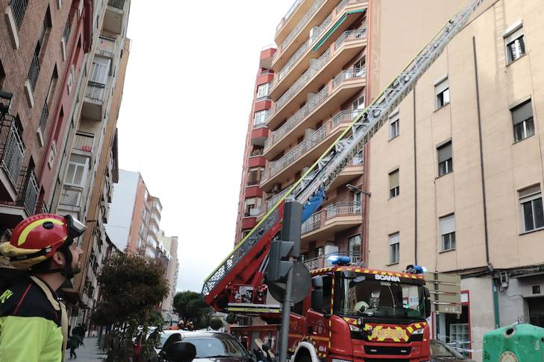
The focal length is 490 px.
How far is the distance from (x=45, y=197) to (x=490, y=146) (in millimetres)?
16794

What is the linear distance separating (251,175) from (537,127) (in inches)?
1262

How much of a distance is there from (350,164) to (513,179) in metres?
11.1

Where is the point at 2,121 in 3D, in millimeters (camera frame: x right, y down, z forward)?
(-4817, -1083, 10154)

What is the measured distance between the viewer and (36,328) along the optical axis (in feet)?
7.73

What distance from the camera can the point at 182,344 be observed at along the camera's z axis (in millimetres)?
4623

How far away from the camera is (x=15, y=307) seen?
2.42m

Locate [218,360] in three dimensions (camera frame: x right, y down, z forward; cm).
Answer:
(-86, 309, 866)

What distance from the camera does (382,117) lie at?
51.5 ft

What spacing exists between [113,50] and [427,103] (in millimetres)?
18842

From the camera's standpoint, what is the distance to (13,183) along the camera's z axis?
12.3m

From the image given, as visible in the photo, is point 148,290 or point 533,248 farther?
point 148,290

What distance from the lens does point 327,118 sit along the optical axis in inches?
1266

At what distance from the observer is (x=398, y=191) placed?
902 inches

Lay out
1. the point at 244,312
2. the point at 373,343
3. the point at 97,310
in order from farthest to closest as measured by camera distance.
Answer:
the point at 97,310 → the point at 244,312 → the point at 373,343

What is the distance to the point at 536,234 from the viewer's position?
14553 mm

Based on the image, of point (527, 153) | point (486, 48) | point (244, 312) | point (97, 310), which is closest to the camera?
point (244, 312)

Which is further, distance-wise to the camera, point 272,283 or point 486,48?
point 486,48

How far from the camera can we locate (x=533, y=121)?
15.5 meters

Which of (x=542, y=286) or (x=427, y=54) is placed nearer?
(x=542, y=286)

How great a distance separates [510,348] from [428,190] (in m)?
12.3

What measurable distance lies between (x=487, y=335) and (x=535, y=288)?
601 centimetres

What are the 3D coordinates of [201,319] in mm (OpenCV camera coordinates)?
(-7157, 14939, 54663)
